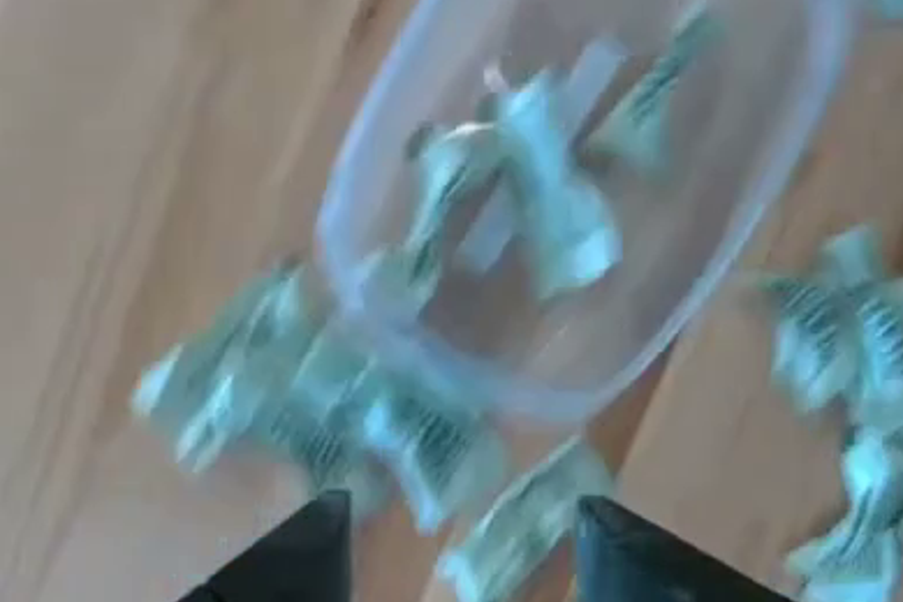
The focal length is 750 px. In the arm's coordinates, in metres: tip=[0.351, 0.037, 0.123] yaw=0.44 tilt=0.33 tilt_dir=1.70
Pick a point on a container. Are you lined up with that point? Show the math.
Container: pixel (526, 355)
Where the gripper would land: (402, 456)
Offset right in the image ≈ 0.040 m
Offset up in the image ≈ 0.031 m
Image right, in the arm's axes = (cos(yaw), sin(yaw)) = (cos(0.44), sin(0.44)) = (0.905, 0.426)
Image up, in the arm's axes = (-sin(yaw), cos(yaw)) = (-0.426, 0.905)
Move = offset right · image right + offset up · image up = 0.040 · (0.905, 0.426) + 0.031 · (-0.426, 0.905) = (0.023, 0.045) m
Goal = tip + move = (0.351, 0.037) + (0.023, 0.045) = (0.374, 0.082) m
Length of the move = √(0.023² + 0.045²) = 0.051 m
Lined up (within 0.02 m)? 0.051 ≥ 0.02, so no
